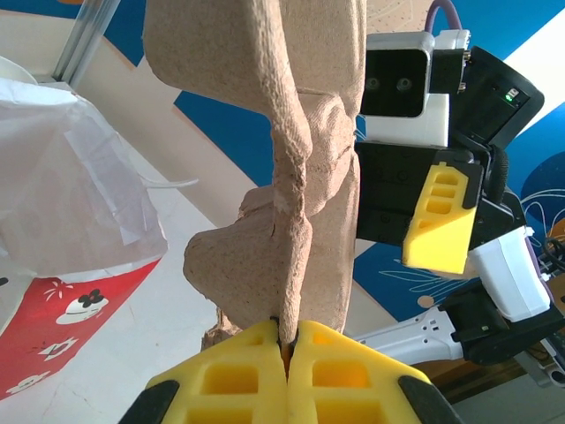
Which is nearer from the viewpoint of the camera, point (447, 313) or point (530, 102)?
point (530, 102)

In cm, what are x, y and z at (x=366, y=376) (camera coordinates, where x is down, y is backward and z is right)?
(3.2, -6.7, 1.6)

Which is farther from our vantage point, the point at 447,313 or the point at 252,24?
the point at 447,313

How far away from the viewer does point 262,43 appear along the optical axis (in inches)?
2.52

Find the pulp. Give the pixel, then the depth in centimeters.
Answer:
[285, 340], 7.9 centimeters

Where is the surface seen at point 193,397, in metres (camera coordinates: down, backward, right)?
(0.031, -0.058, -0.015)

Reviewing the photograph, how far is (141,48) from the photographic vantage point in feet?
2.440

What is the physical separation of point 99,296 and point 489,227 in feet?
1.089

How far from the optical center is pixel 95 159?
359 millimetres

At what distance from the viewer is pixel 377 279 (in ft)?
2.672

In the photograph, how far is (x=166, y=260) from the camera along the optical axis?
0.644m

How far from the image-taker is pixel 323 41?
0.094 meters

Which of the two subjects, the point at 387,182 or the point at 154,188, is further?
the point at 154,188

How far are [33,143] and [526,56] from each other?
2.404ft

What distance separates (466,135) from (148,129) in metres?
0.729

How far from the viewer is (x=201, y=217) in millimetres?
791

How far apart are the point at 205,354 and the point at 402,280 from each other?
79.2 cm

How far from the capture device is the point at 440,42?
19.1 cm
